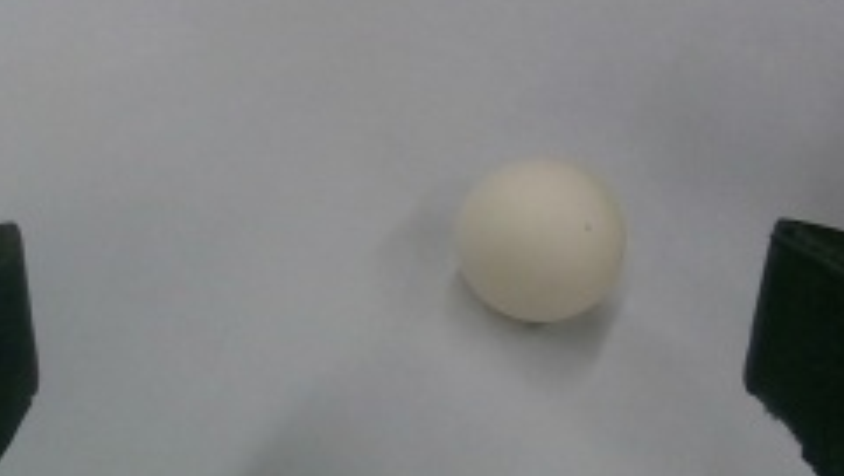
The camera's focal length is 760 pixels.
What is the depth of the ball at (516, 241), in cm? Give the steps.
Real span ≈ 3.8 cm
Edge pixels: (457, 241), (625, 241)
Span in the image = 625 − 457 = 168 px
Distance = focal length × real span / span in the image = 760 × 3.8 / 168 = 17.2 cm
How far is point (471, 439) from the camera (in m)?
0.169
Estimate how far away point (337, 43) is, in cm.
28.2
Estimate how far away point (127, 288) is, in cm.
18.9
